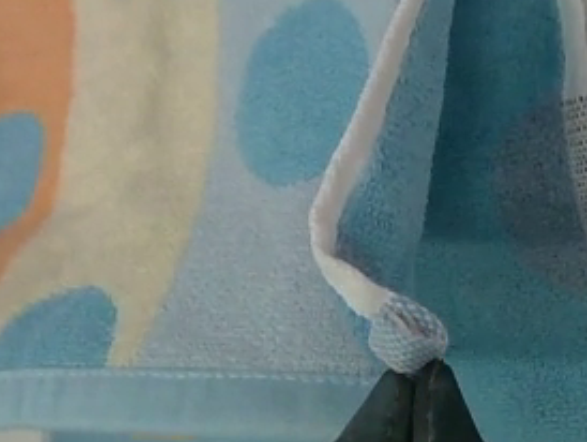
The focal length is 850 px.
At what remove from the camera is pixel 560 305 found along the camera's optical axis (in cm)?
19.8

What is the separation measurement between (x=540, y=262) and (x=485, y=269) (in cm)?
1.4

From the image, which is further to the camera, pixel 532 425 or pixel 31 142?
pixel 31 142

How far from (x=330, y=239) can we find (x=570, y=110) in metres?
0.070

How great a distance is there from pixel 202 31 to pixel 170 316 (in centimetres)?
8.1

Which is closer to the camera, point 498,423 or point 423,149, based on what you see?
point 423,149

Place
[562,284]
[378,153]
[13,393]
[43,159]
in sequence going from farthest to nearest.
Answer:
1. [43,159]
2. [13,393]
3. [562,284]
4. [378,153]

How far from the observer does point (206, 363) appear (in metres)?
0.187

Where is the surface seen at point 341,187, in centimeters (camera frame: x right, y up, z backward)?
(0.9, 0.6, -15.9)

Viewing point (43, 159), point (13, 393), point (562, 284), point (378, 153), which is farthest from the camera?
point (43, 159)

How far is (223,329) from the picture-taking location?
190 mm

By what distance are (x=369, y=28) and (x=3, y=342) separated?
0.122 meters

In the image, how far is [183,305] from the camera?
0.203m

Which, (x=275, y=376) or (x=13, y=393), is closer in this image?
(x=275, y=376)

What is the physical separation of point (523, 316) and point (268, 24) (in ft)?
0.320

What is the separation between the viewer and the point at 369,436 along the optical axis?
4.19 inches

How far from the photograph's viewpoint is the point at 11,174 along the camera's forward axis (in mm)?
276

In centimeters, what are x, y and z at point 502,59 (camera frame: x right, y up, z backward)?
(4.8, 3.7, -19.2)

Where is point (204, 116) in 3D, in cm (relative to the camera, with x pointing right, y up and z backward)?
(-2.3, 2.7, -23.4)

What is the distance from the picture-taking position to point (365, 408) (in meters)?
0.119

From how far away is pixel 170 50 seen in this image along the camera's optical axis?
0.247 meters

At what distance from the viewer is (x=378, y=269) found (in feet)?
0.519
